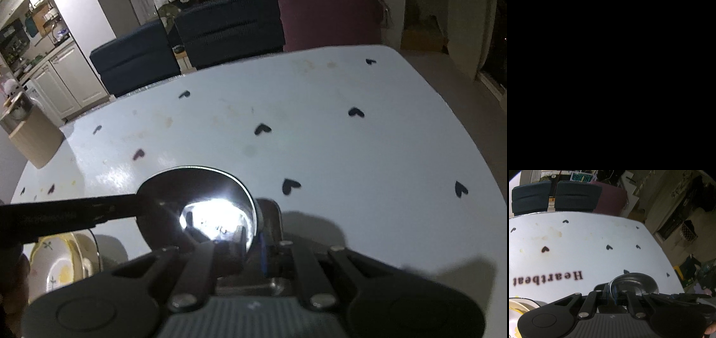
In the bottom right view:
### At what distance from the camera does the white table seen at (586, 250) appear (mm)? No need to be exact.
approx. 309 mm

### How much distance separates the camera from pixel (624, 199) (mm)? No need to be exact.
approx. 1654 mm

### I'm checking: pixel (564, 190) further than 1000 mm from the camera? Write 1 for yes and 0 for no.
0

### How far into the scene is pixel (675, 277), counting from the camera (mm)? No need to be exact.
approx. 440 mm

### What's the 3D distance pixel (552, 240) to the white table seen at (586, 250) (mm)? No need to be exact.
approx. 128 mm

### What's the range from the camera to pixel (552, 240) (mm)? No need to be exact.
approx. 273 mm

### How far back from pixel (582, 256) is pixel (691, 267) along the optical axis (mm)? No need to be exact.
approx. 1021 mm

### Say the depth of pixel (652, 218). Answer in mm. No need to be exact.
approx. 2363 mm

